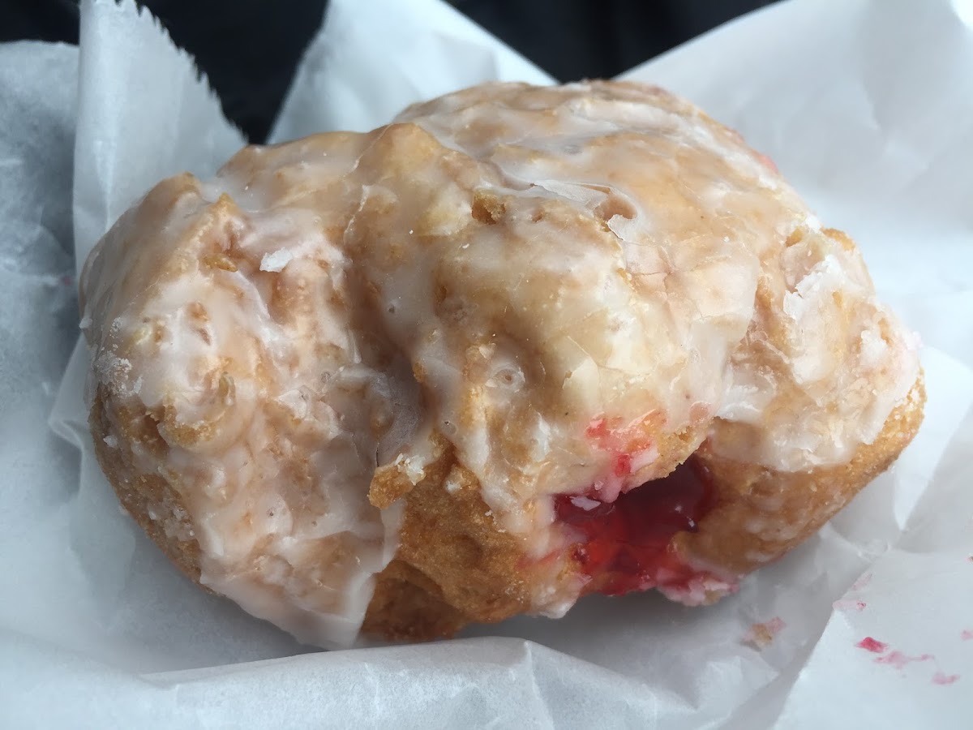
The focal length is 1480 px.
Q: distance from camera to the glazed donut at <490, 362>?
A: 17.1 cm
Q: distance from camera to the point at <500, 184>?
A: 18.3 cm
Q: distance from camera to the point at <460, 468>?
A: 17.3 cm
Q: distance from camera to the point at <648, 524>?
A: 19.1 cm
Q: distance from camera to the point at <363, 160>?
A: 18.8 cm
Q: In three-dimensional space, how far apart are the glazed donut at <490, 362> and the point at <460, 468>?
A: 1.3 cm
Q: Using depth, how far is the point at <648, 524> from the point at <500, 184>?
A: 4.8 cm
